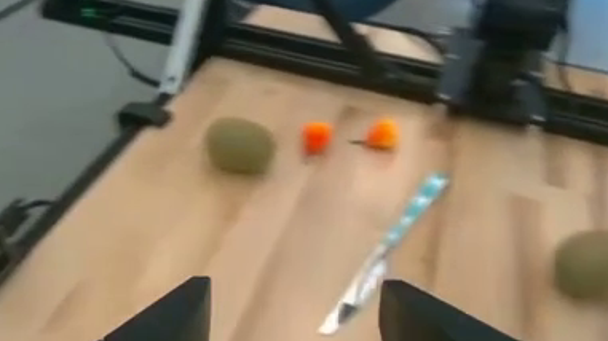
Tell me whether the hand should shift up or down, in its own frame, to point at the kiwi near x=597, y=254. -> For pointing at the kiwi near x=597, y=254, the required vertical shift in the gripper's frame is down.
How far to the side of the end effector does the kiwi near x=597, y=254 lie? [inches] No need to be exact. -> 10 in to the right to line up with the kiwi near x=597, y=254.
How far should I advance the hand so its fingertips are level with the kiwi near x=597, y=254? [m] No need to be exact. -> Estimated 0.28 m.
